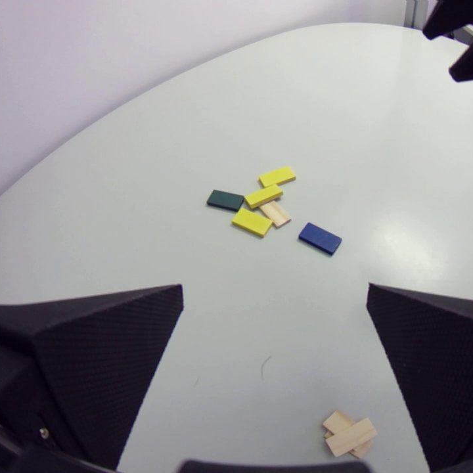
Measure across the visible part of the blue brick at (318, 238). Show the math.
Physical span ≈ 4.2 cm
Opposite edges: (302, 229), (337, 248)
Apparent span = √((337 − 302)² + (248 − 229)²) = 40 px
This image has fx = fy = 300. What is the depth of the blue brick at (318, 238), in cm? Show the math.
Depth = focal length × physical span / apparent span = 300 × 4.2 / 40 = 31.5 cm
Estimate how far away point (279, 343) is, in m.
0.25
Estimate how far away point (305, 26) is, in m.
0.78
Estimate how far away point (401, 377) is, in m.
0.08
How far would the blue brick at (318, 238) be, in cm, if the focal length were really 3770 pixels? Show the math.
Depth = focal length × physical span / apparent span = 3770 × 4.2 / 40 = 395.9 cm
